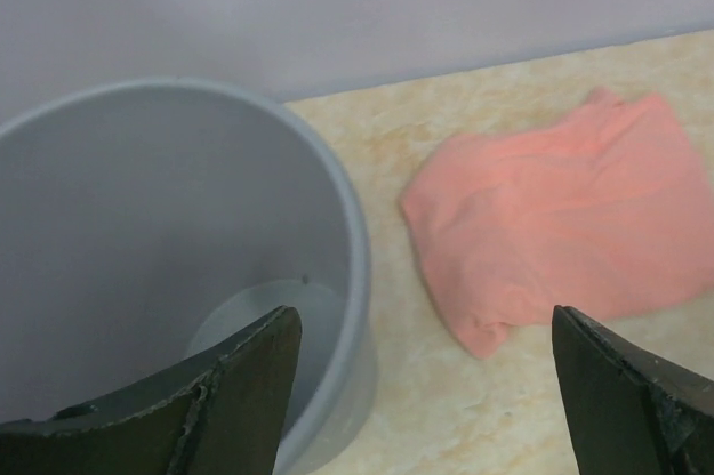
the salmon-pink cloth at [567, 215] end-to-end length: 0.322 metres
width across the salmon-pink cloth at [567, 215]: 0.215 metres
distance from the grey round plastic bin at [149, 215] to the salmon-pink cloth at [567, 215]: 0.385 metres
